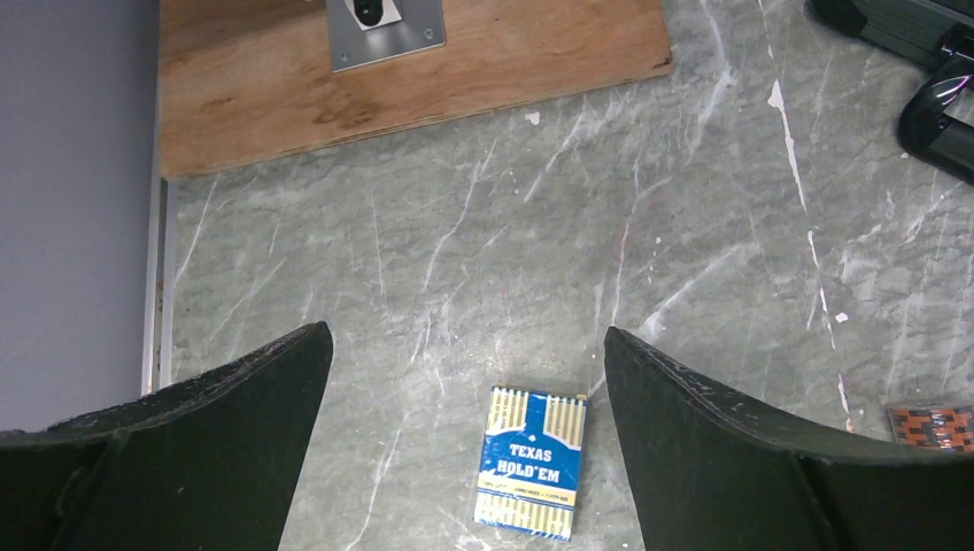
the small metal base plate @ (360,46) side relative to gripper (left/right) = left
fingertip-to-black case @ (921,29) distance = 377 mm
the small metal base plate @ (360,46) depth estimate = 415 mm
